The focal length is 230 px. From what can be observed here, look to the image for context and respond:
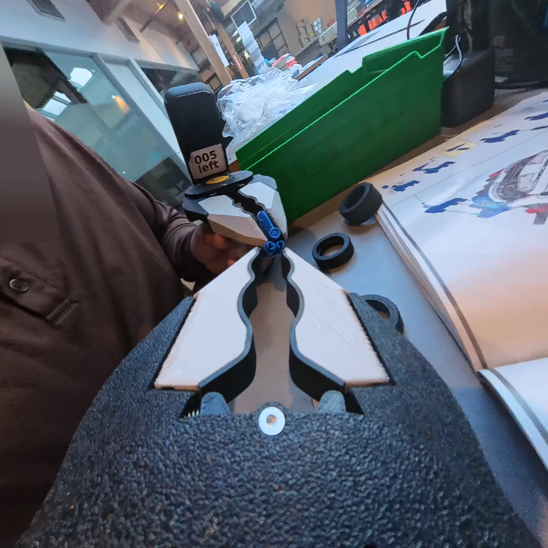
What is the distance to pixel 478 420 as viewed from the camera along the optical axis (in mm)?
114

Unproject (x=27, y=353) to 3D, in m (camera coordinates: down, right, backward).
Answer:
(0.057, -0.175, -0.164)

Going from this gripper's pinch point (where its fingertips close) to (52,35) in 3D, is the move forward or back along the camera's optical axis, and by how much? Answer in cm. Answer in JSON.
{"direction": "forward", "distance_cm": 242.8}

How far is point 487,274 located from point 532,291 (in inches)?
0.71

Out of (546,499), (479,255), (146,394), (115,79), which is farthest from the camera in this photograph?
(115,79)

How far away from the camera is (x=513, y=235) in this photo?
5.00 inches

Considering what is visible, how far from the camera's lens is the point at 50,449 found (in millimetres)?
178

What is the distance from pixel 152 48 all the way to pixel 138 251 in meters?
6.397

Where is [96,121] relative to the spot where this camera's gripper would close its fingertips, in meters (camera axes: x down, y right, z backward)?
(-2.149, -2.514, -3.106)

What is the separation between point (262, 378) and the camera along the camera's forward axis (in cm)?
19.8

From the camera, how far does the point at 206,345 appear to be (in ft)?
0.242

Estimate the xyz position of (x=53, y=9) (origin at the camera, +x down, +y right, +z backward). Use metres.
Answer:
(-3.116, -2.601, -2.712)

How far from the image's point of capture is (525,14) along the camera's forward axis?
0.237 metres

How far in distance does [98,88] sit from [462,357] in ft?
16.021

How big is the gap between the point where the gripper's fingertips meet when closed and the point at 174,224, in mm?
302

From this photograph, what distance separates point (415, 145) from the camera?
30.8 centimetres

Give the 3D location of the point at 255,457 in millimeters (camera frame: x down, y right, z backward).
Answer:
(37, -4, -46)

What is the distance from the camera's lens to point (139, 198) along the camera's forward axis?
13.76 inches

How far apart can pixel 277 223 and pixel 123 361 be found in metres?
0.116

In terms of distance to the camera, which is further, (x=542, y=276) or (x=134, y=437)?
(x=542, y=276)

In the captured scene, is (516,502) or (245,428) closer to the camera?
(245,428)

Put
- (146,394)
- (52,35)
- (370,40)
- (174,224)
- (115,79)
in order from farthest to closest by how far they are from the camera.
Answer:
(115,79)
(52,35)
(370,40)
(174,224)
(146,394)

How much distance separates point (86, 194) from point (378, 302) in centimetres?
31.1

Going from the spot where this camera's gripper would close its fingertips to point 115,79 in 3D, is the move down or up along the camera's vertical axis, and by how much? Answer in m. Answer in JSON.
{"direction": "up", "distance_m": 2.739}

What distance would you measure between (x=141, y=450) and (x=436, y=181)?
27.6 centimetres

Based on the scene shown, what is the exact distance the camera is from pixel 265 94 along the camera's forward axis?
65.1 centimetres
